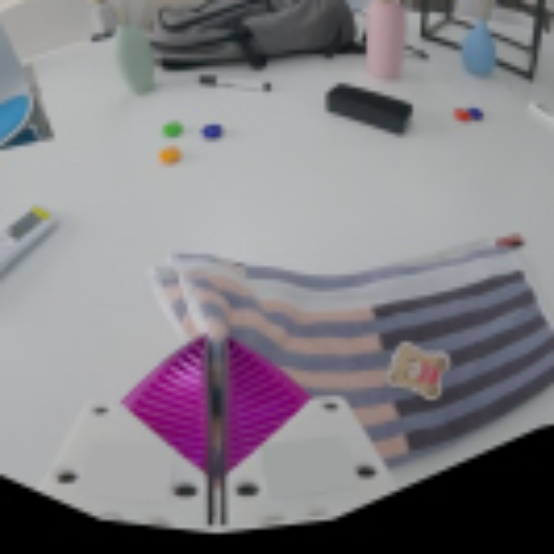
Question: Pixel (426,27) is how far from pixel (410,368) in inches?
Answer: approximately 36.2 in

Question: What's the distance to pixel (156,410) from the camera position in inches?
Answer: approximately 4.2 in

Question: How far is pixel (39,147) away from pixel (206,14) in inches?
Answer: approximately 17.0 in

Question: What's the distance from my viewpoint to pixel (206,14) in inches?
Answer: approximately 23.3 in

